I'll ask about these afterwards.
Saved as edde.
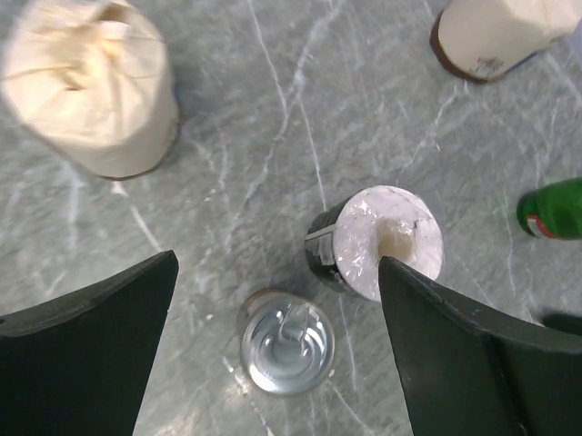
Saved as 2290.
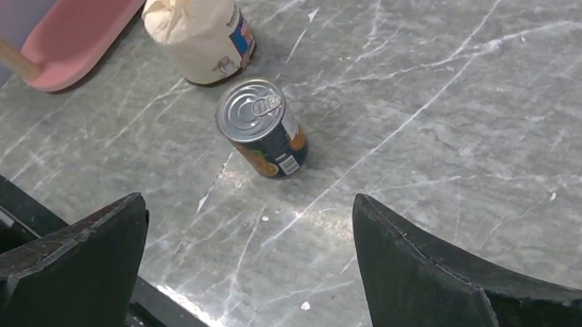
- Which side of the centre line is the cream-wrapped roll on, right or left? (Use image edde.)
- Left.
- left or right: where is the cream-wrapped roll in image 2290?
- Left.
